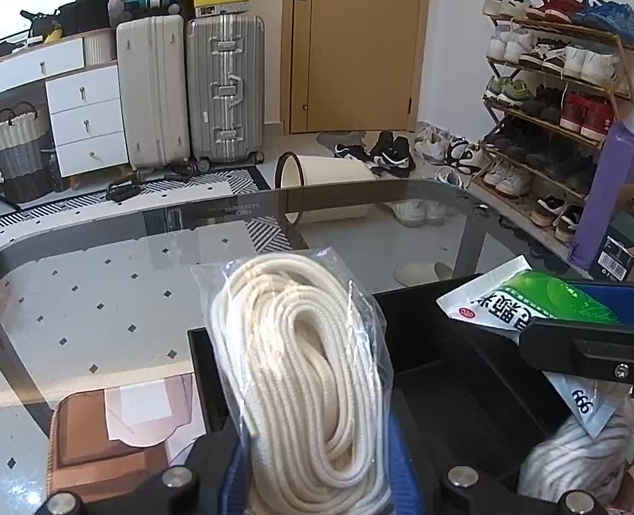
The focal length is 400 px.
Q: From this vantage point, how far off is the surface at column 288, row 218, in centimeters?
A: 49.7 cm
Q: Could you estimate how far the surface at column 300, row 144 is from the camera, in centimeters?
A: 217.9 cm
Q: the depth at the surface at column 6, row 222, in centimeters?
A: 139.5 cm
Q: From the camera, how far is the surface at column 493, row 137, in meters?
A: 1.665 m
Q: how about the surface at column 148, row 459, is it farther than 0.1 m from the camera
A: Yep
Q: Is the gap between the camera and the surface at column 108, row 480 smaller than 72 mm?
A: Nope
